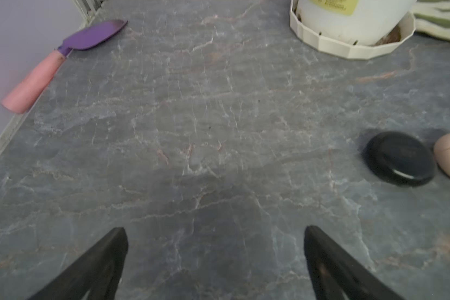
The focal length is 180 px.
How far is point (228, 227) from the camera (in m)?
0.154
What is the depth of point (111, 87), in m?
0.239
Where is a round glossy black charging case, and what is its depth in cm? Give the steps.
Location: (401, 161)
Opposite edges: (392, 183), (409, 135)
Apparent size = √((409 − 392)² + (183 − 135)²) = 51 px
Actual size ≈ 4.8 cm
Depth = focal length × actual size / apparent size = 180 × 4.8 / 51 = 16.9 cm
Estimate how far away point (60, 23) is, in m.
0.320
